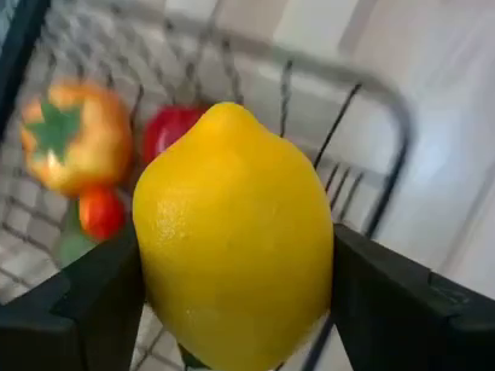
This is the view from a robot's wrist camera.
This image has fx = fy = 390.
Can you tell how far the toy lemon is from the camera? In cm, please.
It's 8.4 centimetres away.

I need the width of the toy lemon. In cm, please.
Maybe 5.6 centimetres.

